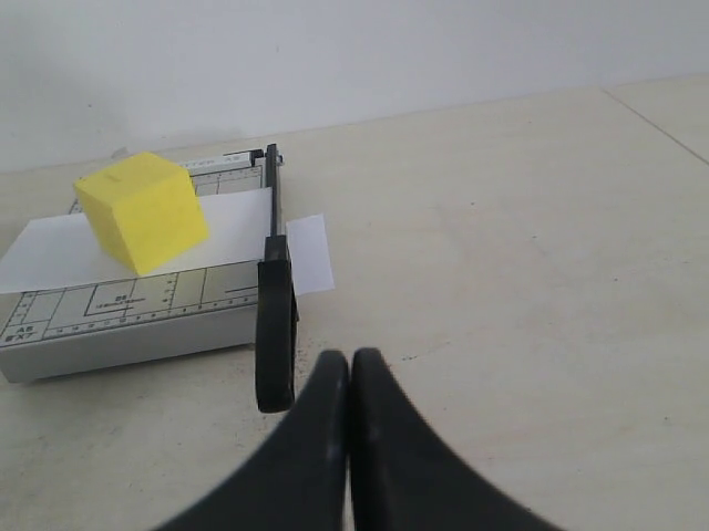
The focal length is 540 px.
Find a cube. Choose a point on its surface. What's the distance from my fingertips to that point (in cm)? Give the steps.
Where the fingertips would meet: at (350, 387), depth: about 12.0 cm
Cube: at (141, 207), depth: about 37.3 cm
Ahead = object depth - fingertip depth = 37.3 - 12.0 = 25.3 cm
Right of the fingertips: about -14.3 cm
Down from the fingertips: about -5.6 cm
Straight-line distance = sqrt(ahead^2 + right^2 + down^2) = sqrt(25.3^2 + (-14.3)^2 + (-5.6)^2) = 29.6 cm
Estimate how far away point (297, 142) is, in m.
0.642
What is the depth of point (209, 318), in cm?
35.1
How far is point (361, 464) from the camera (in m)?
0.091
